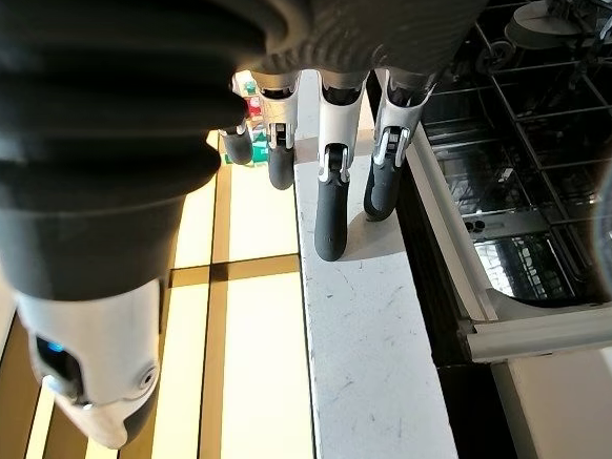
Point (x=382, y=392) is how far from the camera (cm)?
10.7 cm
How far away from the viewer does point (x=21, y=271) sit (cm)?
5.6 cm
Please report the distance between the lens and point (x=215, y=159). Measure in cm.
6.0 cm
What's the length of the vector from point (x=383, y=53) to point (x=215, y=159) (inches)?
1.8 in
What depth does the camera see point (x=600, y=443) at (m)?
0.096 m
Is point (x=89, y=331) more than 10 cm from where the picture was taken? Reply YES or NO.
NO
